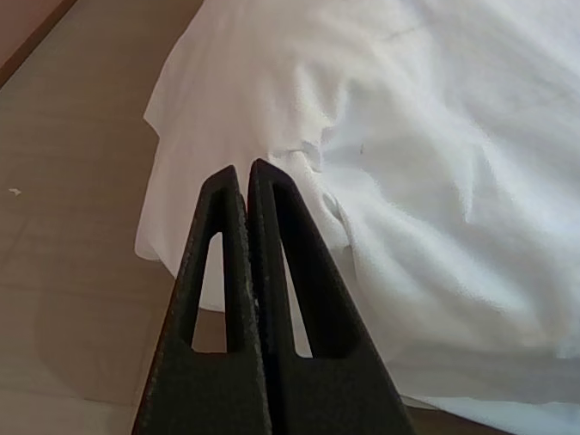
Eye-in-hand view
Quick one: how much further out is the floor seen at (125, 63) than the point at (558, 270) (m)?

By about 1.216 m.

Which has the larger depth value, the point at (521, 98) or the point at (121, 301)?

The more distant is the point at (121, 301).

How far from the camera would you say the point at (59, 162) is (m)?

About 1.166 m.

